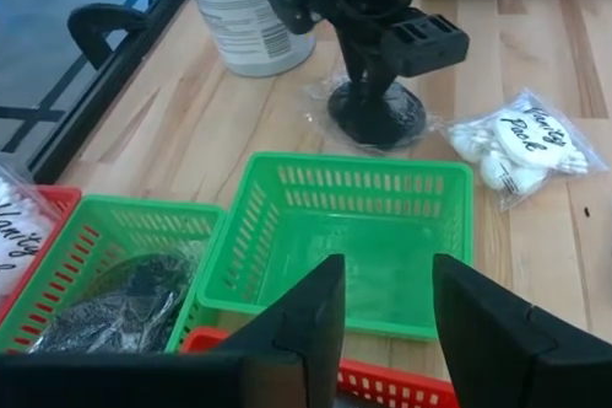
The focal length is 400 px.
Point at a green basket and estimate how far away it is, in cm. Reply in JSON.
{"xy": [375, 209], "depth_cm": 30.0}
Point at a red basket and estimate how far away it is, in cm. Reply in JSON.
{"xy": [413, 393], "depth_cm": 19.5}
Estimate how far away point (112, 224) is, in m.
0.288
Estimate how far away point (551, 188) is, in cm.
30.5
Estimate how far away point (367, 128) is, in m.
0.348
